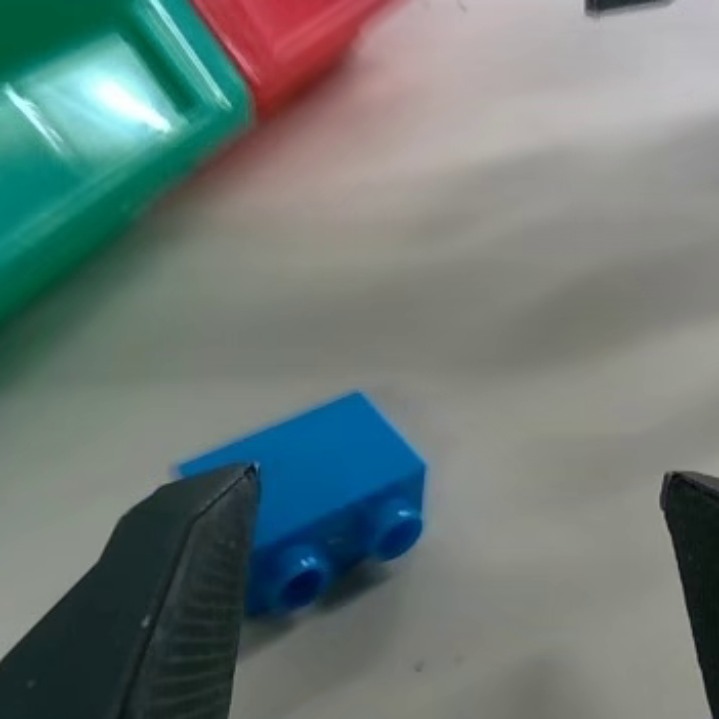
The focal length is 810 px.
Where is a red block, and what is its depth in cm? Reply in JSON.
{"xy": [287, 11], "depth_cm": 19.2}
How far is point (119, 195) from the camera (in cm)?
15.0
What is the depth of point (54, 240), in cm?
13.9
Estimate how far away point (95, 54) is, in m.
0.153
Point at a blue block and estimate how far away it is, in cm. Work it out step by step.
Pixel: (341, 474)
Edges: (279, 422), (351, 567)
Span in the image = sqrt((351 - 279)^2 + (567 - 422)^2) = 162 px
Actual span: about 2.5 cm
Depth = focal length * actual span / span in the image = 810 * 2.5 / 162 = 12.5 cm
